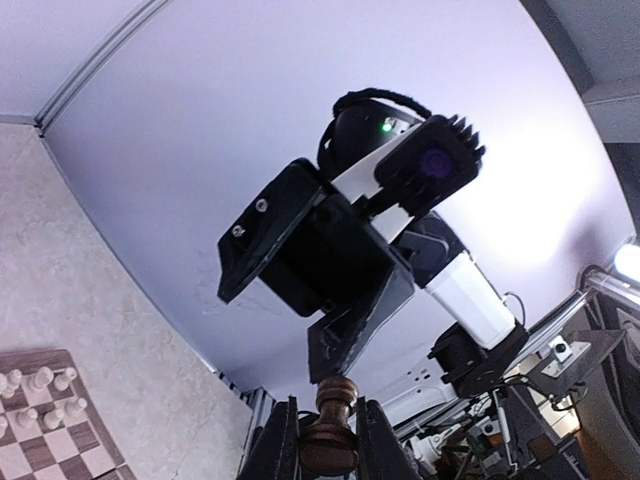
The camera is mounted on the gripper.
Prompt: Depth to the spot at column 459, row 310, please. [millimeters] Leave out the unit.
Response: 358

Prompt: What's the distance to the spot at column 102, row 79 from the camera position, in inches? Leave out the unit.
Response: 22.1

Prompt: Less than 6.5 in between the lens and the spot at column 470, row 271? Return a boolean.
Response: False

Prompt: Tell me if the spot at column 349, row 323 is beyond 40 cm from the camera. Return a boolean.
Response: False

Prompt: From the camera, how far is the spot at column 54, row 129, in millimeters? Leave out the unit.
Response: 576

